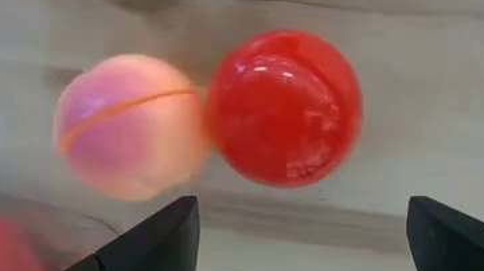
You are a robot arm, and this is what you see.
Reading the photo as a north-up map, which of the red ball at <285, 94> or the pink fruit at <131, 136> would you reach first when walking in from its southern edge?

The pink fruit

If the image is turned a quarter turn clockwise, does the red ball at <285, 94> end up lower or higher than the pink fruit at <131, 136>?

Lower

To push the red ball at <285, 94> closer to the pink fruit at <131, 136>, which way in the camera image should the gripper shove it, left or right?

Left

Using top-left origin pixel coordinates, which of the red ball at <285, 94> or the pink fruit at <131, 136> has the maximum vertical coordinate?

The pink fruit

